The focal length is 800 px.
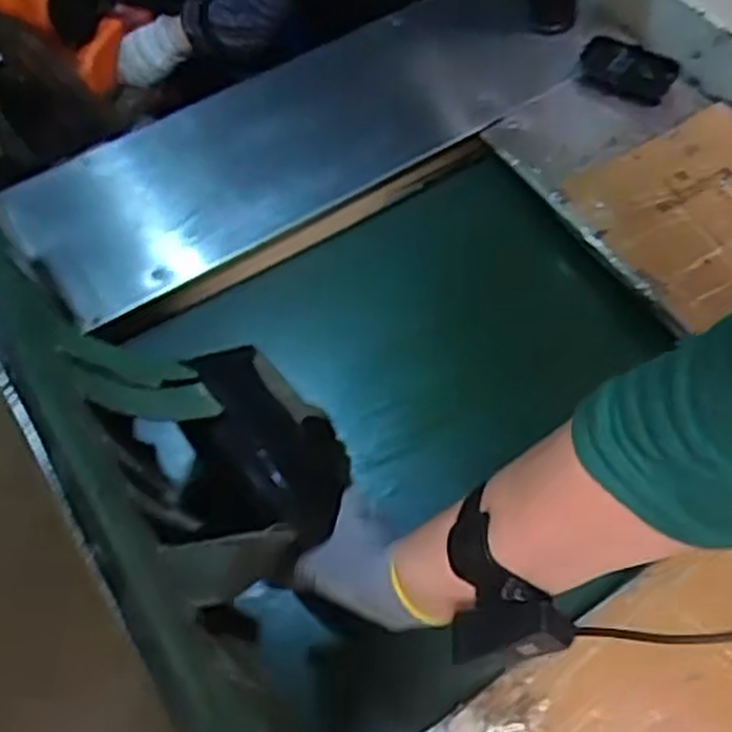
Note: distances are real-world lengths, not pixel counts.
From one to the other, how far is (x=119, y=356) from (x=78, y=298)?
0.207m

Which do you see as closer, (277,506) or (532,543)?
(532,543)

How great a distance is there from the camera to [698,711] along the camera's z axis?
22.73 inches

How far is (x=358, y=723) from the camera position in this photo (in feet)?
2.152

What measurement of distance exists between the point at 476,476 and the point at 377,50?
22.87 inches

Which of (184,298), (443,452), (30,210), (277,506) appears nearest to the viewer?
(277,506)

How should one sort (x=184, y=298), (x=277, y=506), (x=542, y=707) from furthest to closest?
(x=184, y=298), (x=277, y=506), (x=542, y=707)

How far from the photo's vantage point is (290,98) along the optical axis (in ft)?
3.389

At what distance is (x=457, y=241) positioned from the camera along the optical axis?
921 millimetres

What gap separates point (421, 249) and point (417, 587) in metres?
0.493

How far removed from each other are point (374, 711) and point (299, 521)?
17.2 cm

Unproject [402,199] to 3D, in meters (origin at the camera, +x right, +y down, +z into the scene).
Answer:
(0.046, -0.189, 0.939)

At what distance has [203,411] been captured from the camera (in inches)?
28.38

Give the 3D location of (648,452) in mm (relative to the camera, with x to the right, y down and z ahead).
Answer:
(130, 40, 352)

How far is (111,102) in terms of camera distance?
180.6 cm

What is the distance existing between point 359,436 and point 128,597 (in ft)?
1.332

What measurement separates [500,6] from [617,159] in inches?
12.75

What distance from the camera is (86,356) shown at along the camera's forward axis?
67.5 centimetres

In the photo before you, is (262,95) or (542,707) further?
(262,95)

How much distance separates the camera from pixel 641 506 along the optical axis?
371 mm

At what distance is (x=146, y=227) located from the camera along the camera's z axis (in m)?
0.984

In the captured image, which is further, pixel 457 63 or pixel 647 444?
pixel 457 63

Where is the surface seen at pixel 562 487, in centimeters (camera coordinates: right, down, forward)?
(10.8, 6.7, 42.4)
